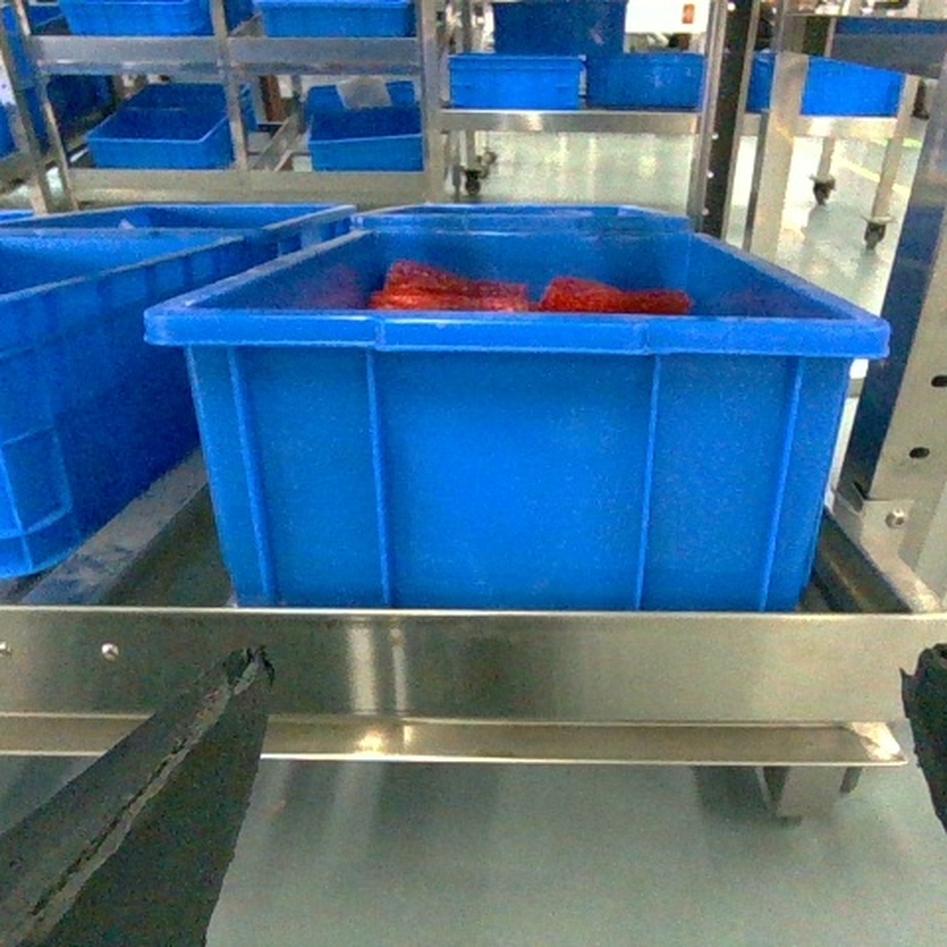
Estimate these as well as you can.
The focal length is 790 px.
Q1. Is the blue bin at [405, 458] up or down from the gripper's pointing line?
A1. down

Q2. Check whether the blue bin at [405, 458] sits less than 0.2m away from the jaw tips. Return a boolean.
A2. false

